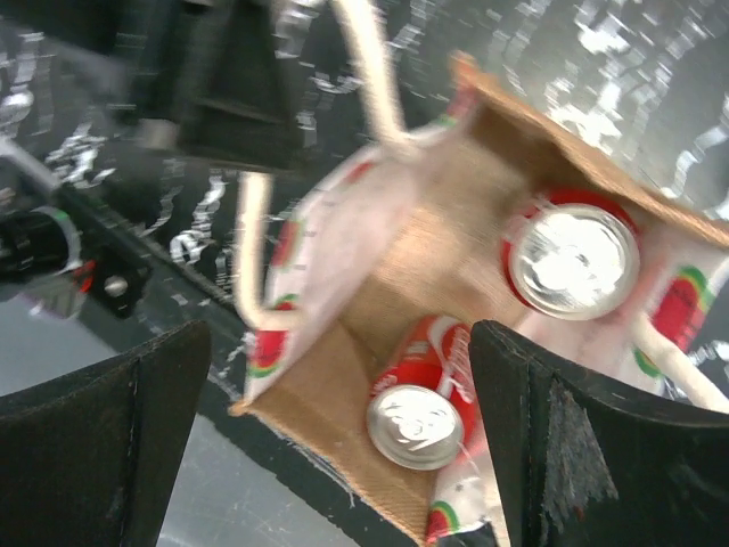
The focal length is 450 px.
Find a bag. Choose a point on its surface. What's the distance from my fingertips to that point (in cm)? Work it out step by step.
Where the fingertips would meet: at (340, 328), depth: about 14.9 cm
Bag: at (391, 242), depth: about 34.7 cm
Forward = object depth - fingertip depth = 34.7 - 14.9 = 19.8 cm
Right of the fingertips: about 2.8 cm
Down from the fingertips: about -4.4 cm
Straight-line distance = sqrt(forward^2 + right^2 + down^2) = sqrt(19.8^2 + 2.8^2 + (-4.4)^2) = 20.5 cm
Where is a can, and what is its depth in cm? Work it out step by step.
Pixel: (424, 407)
Edge pixels: (388, 368), (475, 420)
Size in the image = sqrt((475 - 388)^2 + (420 - 368)^2) = 101 px
True size: about 5.7 cm
Distance = focal length * true size / size in the image = 450 * 5.7 / 101 = 25.4 cm
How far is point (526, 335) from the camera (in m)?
0.327
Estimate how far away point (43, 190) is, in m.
0.436
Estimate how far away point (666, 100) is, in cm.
27.6
